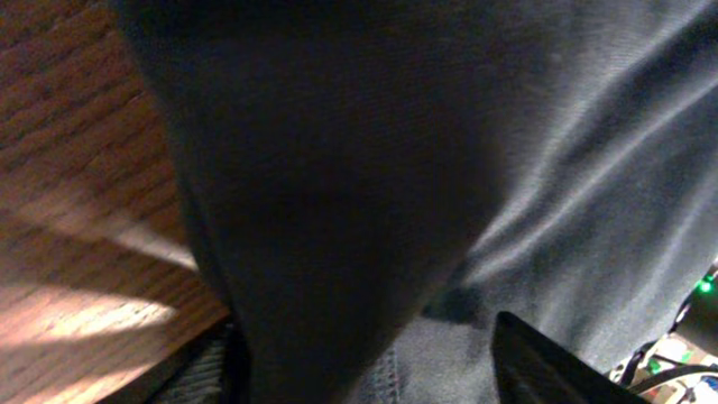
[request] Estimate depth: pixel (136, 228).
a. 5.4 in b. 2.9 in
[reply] b
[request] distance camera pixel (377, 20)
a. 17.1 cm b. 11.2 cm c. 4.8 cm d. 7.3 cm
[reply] d
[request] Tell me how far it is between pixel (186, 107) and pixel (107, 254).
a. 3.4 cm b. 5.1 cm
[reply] a
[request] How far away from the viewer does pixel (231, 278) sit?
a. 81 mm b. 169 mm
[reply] a
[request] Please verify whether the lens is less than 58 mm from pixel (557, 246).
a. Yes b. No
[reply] b
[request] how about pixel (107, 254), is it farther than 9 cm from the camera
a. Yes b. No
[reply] b
